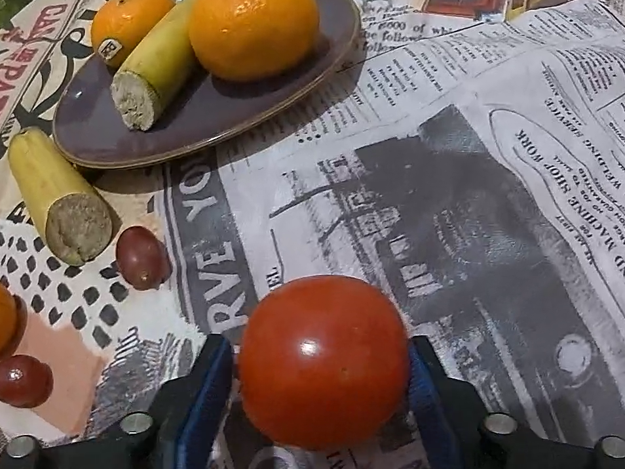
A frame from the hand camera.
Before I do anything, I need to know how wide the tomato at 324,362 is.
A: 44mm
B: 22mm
A

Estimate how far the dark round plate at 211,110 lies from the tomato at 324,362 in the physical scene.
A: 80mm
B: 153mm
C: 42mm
B

